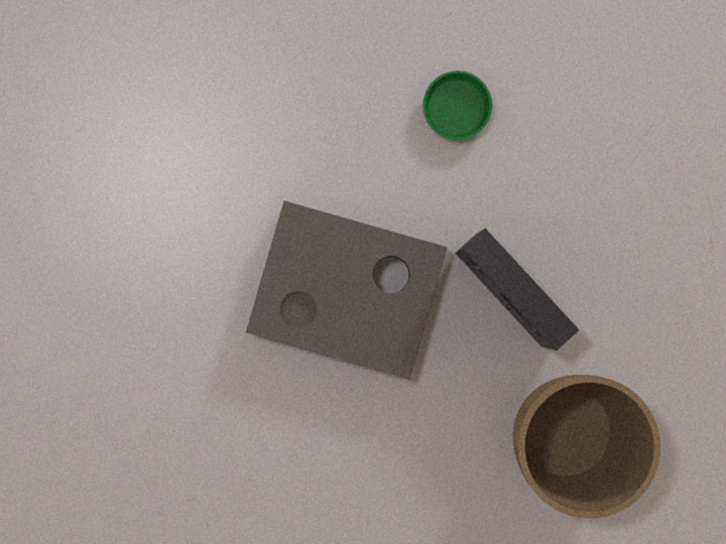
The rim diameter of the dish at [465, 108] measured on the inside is 5.0 cm.
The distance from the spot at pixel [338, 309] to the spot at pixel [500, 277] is 12.7 cm.
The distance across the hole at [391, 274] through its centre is 2.8 cm.
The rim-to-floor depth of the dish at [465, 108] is 0.9 cm.
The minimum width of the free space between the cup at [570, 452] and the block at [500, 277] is 1.9 cm.
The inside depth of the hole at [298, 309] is 0.5 cm.
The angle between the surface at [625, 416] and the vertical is 7 deg.
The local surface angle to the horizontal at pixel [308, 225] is 0 deg.
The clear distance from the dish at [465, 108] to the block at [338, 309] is 8.2 cm.
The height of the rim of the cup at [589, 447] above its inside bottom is 9.1 cm.
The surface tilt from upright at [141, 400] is 90 deg.
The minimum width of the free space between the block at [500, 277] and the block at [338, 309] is 0.9 cm.
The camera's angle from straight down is 2 deg.
